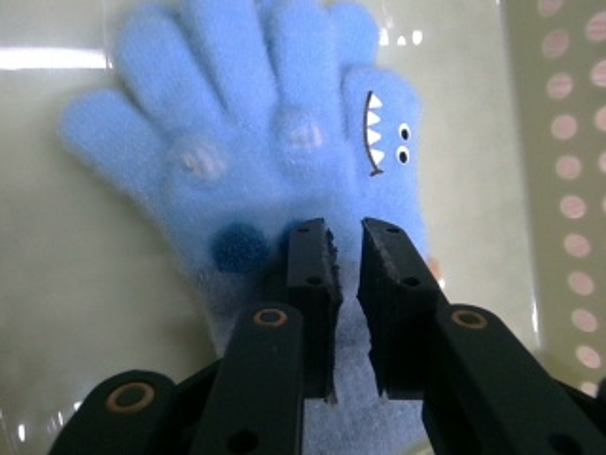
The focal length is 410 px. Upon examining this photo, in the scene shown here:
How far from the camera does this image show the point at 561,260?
6.33 inches

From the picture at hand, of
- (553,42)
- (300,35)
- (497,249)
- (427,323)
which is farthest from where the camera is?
(497,249)

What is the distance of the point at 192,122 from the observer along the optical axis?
0.087 metres

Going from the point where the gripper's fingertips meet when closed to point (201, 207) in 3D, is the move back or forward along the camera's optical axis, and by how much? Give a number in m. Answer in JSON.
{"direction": "back", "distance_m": 0.029}

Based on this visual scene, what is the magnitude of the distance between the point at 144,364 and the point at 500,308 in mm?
139

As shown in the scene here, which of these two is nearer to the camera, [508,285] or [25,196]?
[25,196]

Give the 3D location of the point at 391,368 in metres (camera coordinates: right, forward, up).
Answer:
(0.016, 0.076, -0.026)

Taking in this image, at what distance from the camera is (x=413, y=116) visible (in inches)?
5.02

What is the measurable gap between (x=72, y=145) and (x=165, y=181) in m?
0.021

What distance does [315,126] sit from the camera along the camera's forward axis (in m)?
0.094

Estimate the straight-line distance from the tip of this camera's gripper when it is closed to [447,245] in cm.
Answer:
6.6

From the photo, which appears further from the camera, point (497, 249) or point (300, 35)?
point (497, 249)

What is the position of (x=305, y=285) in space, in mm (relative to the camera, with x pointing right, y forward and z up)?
(1, 76, -11)

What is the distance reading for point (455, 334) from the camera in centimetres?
6.5

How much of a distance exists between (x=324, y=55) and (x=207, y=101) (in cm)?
3.5

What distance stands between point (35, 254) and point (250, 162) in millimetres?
67

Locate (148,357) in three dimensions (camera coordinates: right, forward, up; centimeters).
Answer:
(-4.6, 12.3, -3.9)

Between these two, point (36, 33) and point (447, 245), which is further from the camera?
point (447, 245)

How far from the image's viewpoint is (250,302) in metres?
0.091

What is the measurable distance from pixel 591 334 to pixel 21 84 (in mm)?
206

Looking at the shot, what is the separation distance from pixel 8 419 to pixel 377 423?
3.83 inches

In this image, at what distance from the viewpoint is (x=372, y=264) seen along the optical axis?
0.086 m

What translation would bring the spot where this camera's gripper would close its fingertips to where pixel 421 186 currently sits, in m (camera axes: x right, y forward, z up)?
(0.033, 0.041, 0.023)

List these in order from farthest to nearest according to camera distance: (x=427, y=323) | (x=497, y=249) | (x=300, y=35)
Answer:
(x=497, y=249) → (x=300, y=35) → (x=427, y=323)

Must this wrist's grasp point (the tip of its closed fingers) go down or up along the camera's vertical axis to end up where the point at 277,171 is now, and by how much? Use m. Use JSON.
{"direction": "up", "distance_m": 0.020}

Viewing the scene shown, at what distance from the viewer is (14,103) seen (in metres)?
0.105

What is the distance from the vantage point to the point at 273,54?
9.6cm
